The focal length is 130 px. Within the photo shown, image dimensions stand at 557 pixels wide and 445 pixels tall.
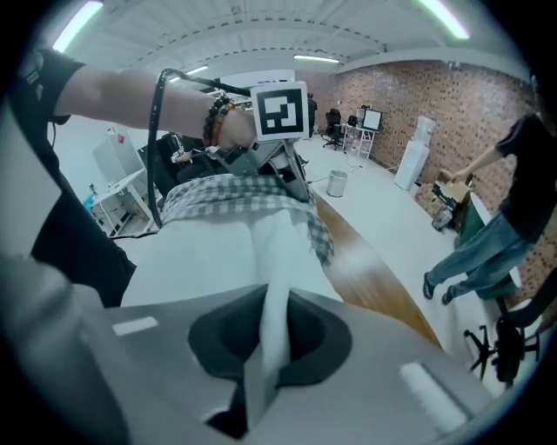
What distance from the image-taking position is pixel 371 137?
109.65 inches

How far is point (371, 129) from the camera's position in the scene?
2.552 metres

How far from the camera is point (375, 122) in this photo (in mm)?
2389
